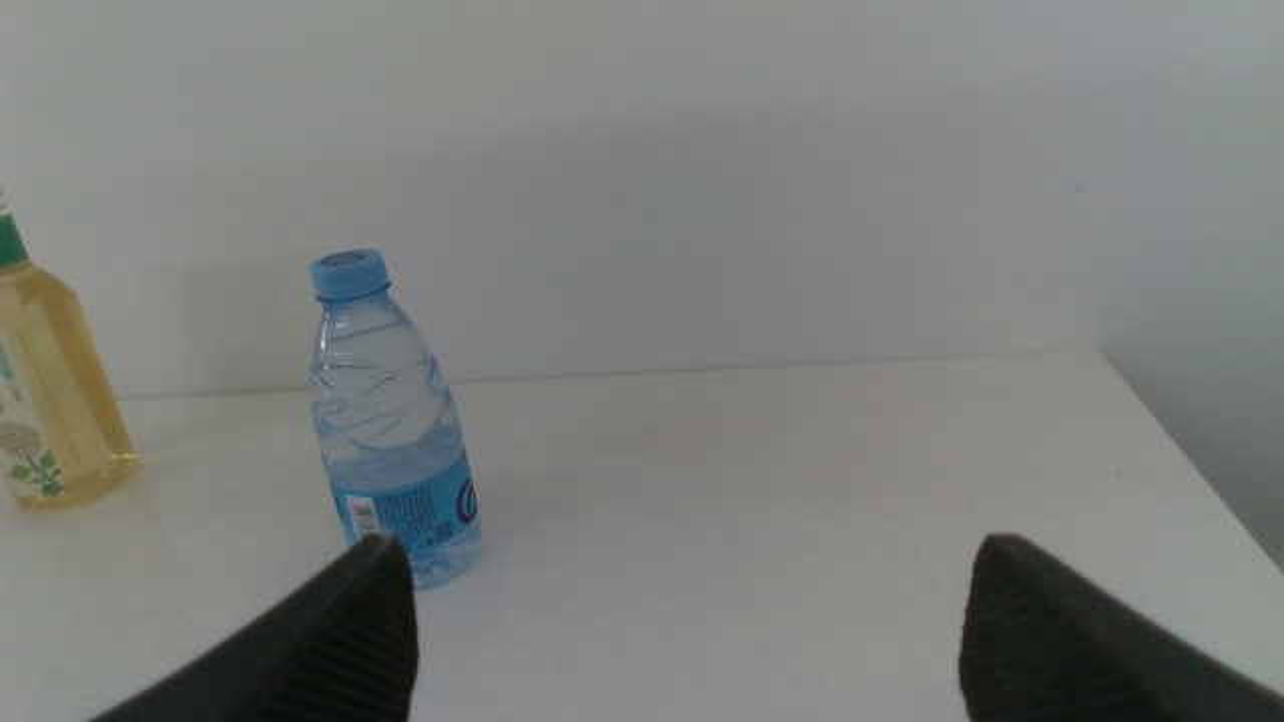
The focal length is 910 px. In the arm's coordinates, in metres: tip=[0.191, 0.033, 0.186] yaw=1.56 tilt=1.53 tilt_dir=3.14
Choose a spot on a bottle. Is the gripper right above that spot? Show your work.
Bottle: at (386, 420)
Where the gripper would land: below the picture
Offset right in the picture ≈ -0.130 m
Offset up in the picture ≈ 0.267 m
Picture right, in the arm's axes = (cos(yaw), sin(yaw)) = (cos(1.56), sin(1.56)) = (0.011, 1.000)
Picture up, in the arm's axes = (-sin(yaw), cos(yaw)) = (-1.000, 0.011)
Move = offset right · picture right + offset up · picture up = -0.130 · (0.011, 1.000) + 0.267 · (-1.000, 0.011) = (-0.268, -0.127) m
Goal = tip + move = (0.191, 0.033) + (-0.268, -0.127) = (-0.077, -0.094) m
Length of the move = √((-0.268)² + (-0.127)²) = 0.297 m
Lined up (within 0.02 m)? 0.297 ≥ 0.02, so no
